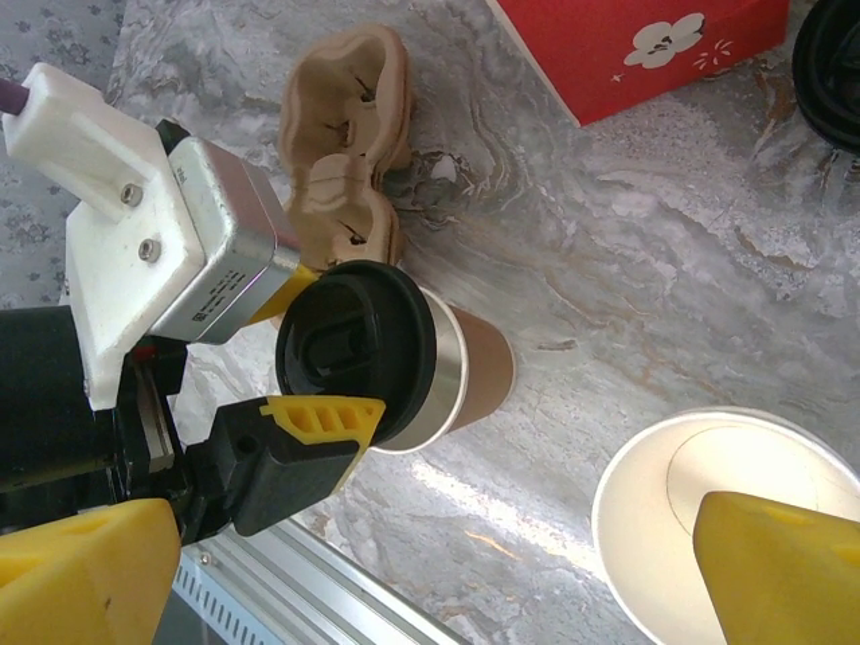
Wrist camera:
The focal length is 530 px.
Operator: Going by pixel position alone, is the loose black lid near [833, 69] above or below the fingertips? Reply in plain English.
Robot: In the photo, the loose black lid near [833, 69] is above the fingertips.
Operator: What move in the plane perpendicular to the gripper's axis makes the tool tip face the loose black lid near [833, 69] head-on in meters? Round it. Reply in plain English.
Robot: Pointing the fingers straight at the loose black lid near [833, 69] calls for a shift of 0.18 meters right and 0.08 meters up.
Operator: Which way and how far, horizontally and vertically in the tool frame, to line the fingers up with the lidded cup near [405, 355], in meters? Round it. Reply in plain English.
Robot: The sideways and vertical offset from the gripper's axis to the lidded cup near [405, 355] is 0.01 meters left and 0.04 meters down.
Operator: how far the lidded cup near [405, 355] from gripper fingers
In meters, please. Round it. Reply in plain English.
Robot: Right now, the lidded cup near [405, 355] is 0.13 meters from the gripper tips.
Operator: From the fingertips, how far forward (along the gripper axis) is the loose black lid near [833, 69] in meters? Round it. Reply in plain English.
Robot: Counting only the direction the gripper points, the loose black lid near [833, 69] is ahead of the jaw tips by 0.19 meters.
